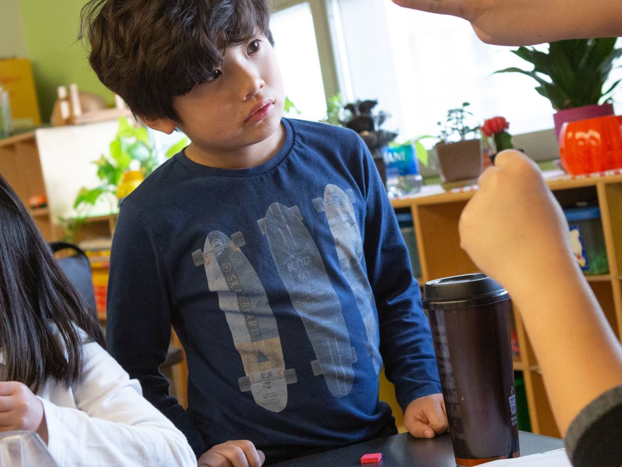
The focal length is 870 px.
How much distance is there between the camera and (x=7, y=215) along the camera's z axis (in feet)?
4.02

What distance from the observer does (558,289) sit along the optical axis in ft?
2.10

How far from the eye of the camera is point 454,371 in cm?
89

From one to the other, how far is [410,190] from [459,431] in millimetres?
1909

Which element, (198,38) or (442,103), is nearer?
(198,38)

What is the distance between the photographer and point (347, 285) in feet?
4.39

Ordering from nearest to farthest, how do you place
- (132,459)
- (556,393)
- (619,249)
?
(556,393), (132,459), (619,249)

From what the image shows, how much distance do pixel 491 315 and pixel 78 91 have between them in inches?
151

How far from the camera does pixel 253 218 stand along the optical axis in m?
1.32

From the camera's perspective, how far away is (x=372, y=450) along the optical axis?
1047 millimetres

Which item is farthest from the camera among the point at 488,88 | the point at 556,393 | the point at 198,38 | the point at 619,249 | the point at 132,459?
the point at 488,88

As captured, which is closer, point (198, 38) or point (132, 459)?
point (132, 459)

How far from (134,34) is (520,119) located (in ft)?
6.59

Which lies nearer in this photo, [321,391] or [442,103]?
[321,391]

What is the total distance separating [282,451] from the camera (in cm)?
127

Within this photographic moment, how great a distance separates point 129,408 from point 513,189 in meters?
0.67

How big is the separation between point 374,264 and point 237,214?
0.25 meters

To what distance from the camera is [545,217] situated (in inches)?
26.5

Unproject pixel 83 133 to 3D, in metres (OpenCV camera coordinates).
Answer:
(-1.13, -0.49, 4.32)

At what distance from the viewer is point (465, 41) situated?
124 inches

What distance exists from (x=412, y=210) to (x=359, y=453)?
158 cm

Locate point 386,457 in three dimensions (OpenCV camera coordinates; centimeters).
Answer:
(9, 26, 101)

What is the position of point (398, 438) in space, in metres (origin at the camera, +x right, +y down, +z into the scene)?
(0.11, 0.26, 1.10)
